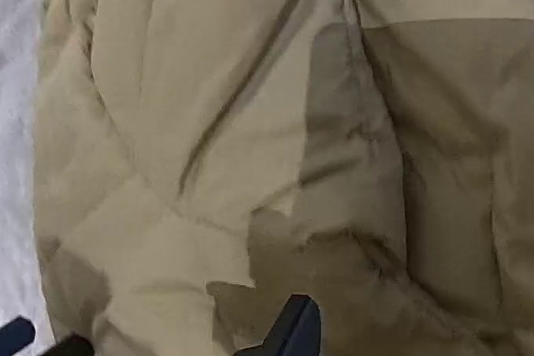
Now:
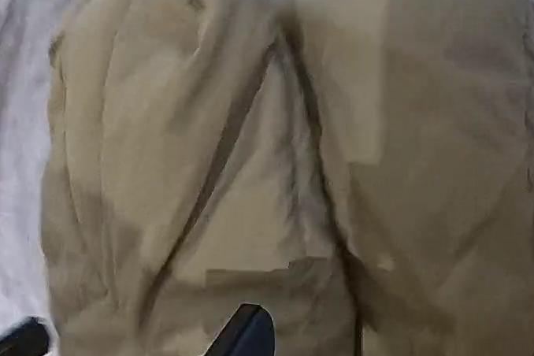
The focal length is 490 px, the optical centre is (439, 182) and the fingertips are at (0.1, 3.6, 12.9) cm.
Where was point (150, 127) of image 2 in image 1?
out of view
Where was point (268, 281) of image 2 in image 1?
[328, 124]
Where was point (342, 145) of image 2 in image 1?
[387, 15]
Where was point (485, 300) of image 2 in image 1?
[529, 112]
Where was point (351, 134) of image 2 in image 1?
[397, 5]
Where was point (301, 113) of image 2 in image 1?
out of view
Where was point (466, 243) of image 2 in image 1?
[509, 69]
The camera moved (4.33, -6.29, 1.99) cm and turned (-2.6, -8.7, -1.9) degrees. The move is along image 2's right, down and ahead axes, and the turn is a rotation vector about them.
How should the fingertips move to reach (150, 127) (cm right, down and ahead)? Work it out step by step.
Same point in image 1: out of view, so can't triangulate
Depth ≈ 14.6 cm
Right of the camera ≈ -9.9 cm
Down from the camera ≈ -1.9 cm
Offset = (right, down, depth) - fingertips = (-9.9, -1.9, 14.6) - (0.1, 3.6, 12.9) = (-10.0, -5.5, 1.7) cm
If I closed now, would that point be between the fingertips? no
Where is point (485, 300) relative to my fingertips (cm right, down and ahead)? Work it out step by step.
Same point in image 1: (529, 112)
Lens distortion: small
Without the rotation = (529, 112) rotated by (2.6, 8.7, 1.9) degrees = (613, 90)
Parallax in y = 90 - 300 = -210 px
Pixels from centre = 90 - 182 = -92 px
Depth = (focal length × move down - pixels from centre × move ahead) / parallax = (490 × (-6.29) - (-92) × 1.99) / (-210) = (-3082.1 - (-183.08)) / (-210) = -2899.02 / (-210) = 13.8 cm
Right of the camera = (x - centre x) × depth / focal length = (485 - 439) × 13.8 / 490 = 1.3 cm
Down from the camera = (y - centre y) × depth / focal length = (300 - 182) × 13.8 / 490 = 3.3 cm
Offset = (right, down, depth) - fingertips = (1.3, 3.3, 13.8) - (0.1, 3.6, 12.9) = (1.2, -0.3, 0.9) cm
If I closed now, would that point be between the fingertips? maybe
